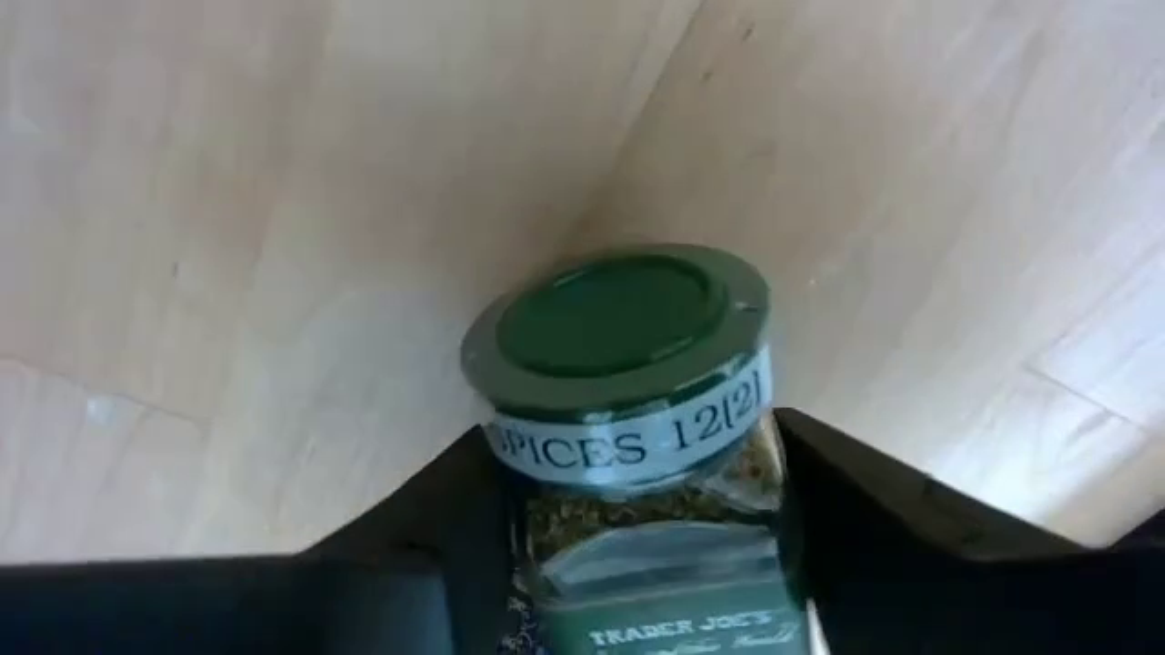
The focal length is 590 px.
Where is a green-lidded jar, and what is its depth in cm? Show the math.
Position in the image: (616, 364)
Endpoints: (516, 477), (779, 442)
Span in pixels = sqrt((779 - 516)^2 + (477 - 442)^2) = 265 px
True span ≈ 3.6 cm
Distance = focal length * true span / span in pixels = 590 * 3.6 / 265 = 8.0 cm
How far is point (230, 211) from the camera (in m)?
0.098
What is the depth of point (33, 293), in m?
0.105
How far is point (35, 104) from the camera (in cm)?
8.9
